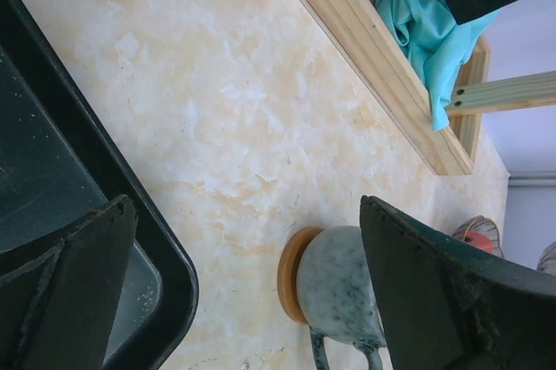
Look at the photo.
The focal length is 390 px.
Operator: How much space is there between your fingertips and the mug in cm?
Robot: About 17.9 cm
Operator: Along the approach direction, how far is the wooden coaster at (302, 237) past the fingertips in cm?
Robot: About 9.1 cm
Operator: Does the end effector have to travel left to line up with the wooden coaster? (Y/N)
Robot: N
